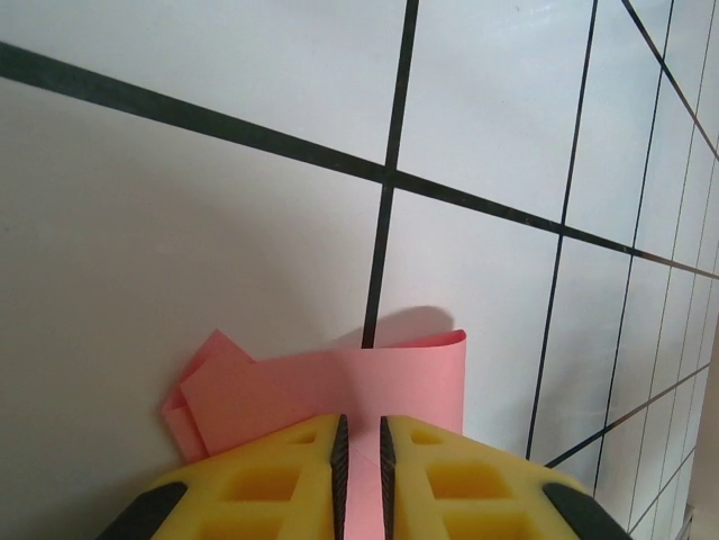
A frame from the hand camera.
Vertical offset of the paper @ [230, 399] w.r.t. gripper axis, gripper frame. Give it in millimeters. Format: JSON Count down as positive.
Answer: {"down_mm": -18}
State whether the paper @ [230, 399] appears left or right of the gripper. Format: JSON
Answer: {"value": "left"}
